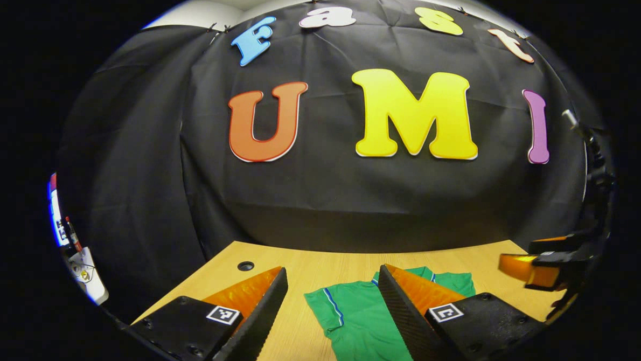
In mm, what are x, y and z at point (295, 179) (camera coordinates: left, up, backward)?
(63, 2, -437)

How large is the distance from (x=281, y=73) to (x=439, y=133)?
46.0 centimetres

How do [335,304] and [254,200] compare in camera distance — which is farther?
[254,200]

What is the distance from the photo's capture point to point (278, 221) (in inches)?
18.62

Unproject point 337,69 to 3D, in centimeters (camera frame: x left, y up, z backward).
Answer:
(-4.1, 32.7, -35.8)

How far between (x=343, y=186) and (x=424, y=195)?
213 millimetres

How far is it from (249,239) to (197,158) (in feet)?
1.179

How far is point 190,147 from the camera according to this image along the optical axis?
18.58 inches

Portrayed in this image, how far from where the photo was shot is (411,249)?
16.96 inches

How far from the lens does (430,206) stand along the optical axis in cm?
38.8

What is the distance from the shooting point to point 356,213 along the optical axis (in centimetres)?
42.7

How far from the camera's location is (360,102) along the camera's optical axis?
369 mm

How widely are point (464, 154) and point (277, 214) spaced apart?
0.553 meters

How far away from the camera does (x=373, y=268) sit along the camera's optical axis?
388 millimetres

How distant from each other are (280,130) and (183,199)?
487 mm

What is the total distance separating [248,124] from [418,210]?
1.752 feet

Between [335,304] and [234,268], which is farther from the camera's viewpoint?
[234,268]

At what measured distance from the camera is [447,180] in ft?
1.192

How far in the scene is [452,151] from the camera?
341 mm

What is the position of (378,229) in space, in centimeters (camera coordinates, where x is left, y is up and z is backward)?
(-15.7, -15.1, -42.9)
